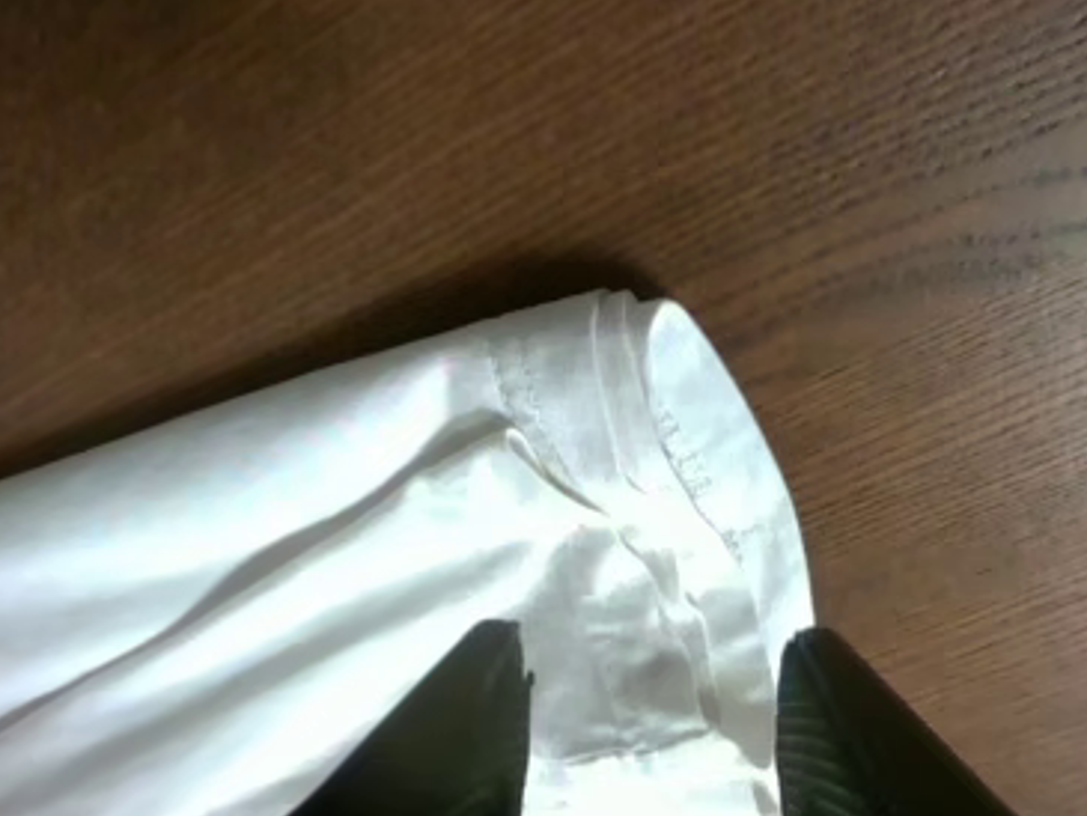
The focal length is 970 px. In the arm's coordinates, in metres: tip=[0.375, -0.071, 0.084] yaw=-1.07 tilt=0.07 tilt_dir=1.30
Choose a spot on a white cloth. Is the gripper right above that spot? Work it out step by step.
White cloth: at (72, 665)
Where the gripper would land: (675, 334)
Error right in the picture ≈ -0.138 m
Error up in the picture ≈ -0.088 m
Picture right, in the arm's axes = (cos(yaw), sin(yaw)) = (cos(-1.07), sin(-1.07)) = (0.480, -0.877)
Picture up, in the arm's axes = (-sin(yaw), cos(yaw)) = (0.877, 0.480)
Move = error right × picture right + error up × picture up = -0.138 × (0.480, -0.877) + (-0.088) × (0.877, 0.480) = (-0.143, 0.079) m
New position = tip + move = (0.375, -0.071) + (-0.143, 0.079) = (0.232, 0.008) m
Length of the move = √((-0.143)² + 0.079²) = 0.163 m
Lined up (within 0.02 m)? 0.163 ≥ 0.02, so no
